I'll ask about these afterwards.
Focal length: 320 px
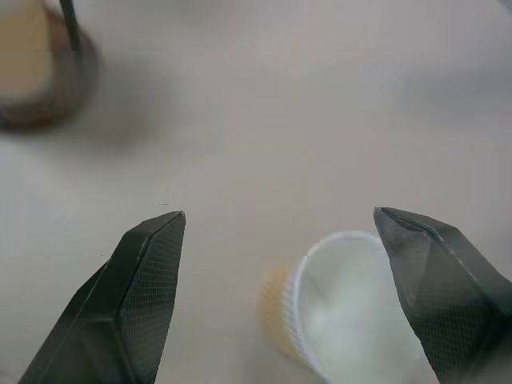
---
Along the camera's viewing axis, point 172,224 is 9cm out.
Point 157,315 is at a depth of 7cm.
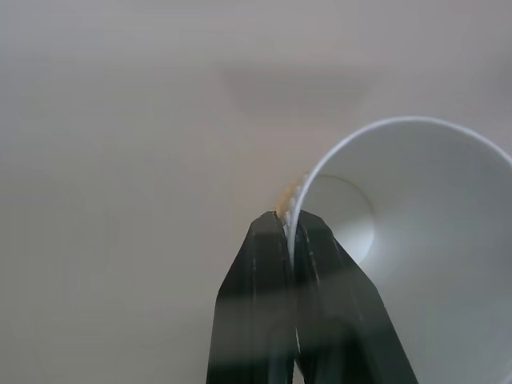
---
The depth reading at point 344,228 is 14cm.
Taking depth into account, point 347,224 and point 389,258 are 2cm apart.
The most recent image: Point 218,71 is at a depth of 16cm.
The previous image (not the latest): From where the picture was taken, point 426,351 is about 8cm away.
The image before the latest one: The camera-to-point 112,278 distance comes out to 6cm.
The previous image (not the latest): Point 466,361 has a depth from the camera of 6cm.
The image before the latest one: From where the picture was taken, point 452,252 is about 7cm away.
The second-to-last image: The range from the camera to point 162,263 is 8cm.
